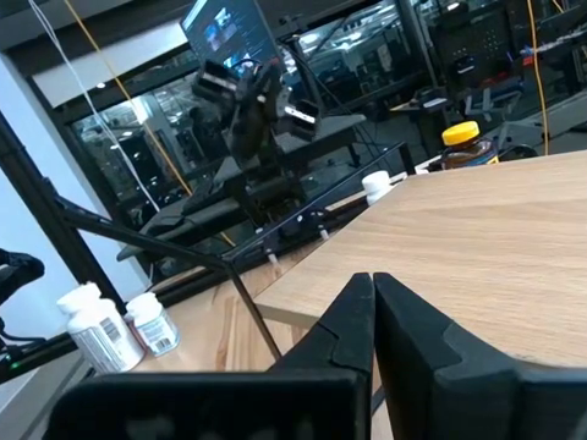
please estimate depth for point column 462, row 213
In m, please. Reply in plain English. Somewhere near 0.25m.
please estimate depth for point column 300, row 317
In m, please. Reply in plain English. Somewhere near 0.22m.
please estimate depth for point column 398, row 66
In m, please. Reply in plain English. Somewhere near 3.48m.
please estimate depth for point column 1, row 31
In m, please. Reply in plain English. Somewhere near 3.40m.
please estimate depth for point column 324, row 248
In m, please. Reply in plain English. Somewhere near 0.30m.
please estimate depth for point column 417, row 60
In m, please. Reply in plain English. Somewhere near 3.47m.
